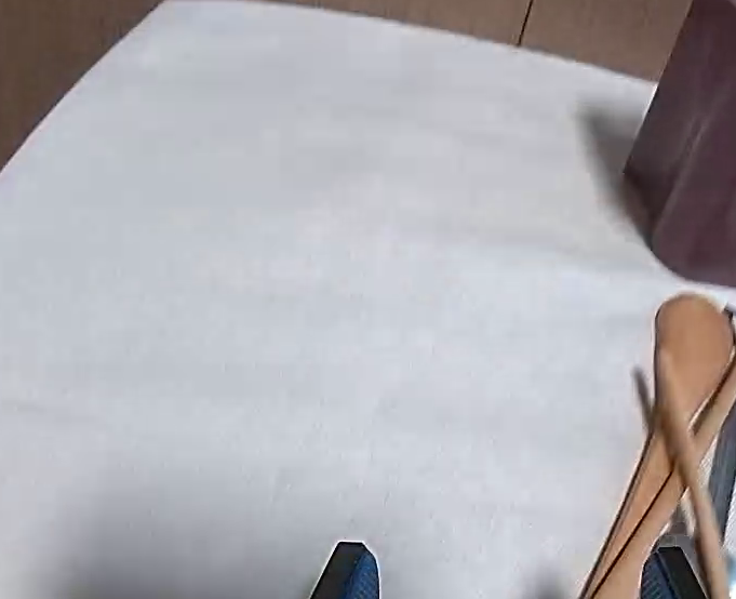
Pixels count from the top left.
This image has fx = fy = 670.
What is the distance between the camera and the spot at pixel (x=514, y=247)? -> 24 cm.
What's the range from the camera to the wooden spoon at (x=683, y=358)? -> 20 cm.
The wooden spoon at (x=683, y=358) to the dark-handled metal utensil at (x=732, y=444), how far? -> 3 cm.
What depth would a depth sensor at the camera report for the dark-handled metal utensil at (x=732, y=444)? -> 19 cm.
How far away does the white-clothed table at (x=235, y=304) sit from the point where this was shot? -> 21 cm.
